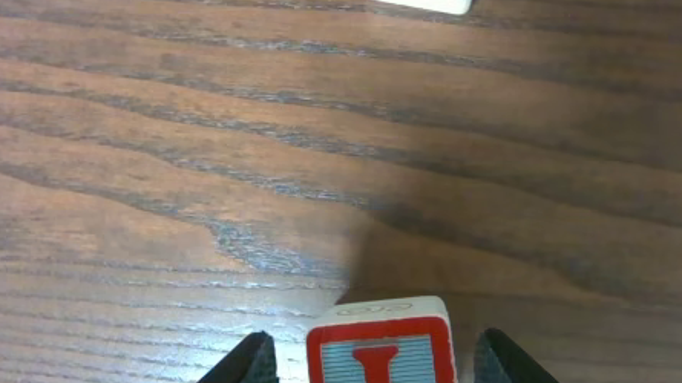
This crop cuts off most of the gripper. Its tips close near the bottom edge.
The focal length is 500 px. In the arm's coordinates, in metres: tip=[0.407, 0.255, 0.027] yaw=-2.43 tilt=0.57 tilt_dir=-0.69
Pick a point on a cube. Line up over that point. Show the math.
Cube: pixel (379, 342)
Going straight down, the gripper lands at: (369, 368)
Error right in the picture ≈ 0.003 m
Error up in the picture ≈ 0.004 m
Picture right, in the arm's axes = (cos(yaw), sin(yaw)) = (cos(-2.43), sin(-2.43)) = (-0.757, -0.653)
Picture up, in the arm's axes = (-sin(yaw), cos(yaw)) = (0.653, -0.757)
Move = error right * picture right + error up * picture up = 0.003 * (-0.757, -0.653) + 0.004 * (0.653, -0.757) = (0.000, -0.005) m
Goal = tip + move = (0.407, 0.255) + (0.000, -0.005) = (0.407, 0.250) m
Distance to move = sqrt(0.000^2 + (-0.005)^2) = 0.005 m
Lined up already (within 0.02 m)? 0.005 < 0.02, so yes
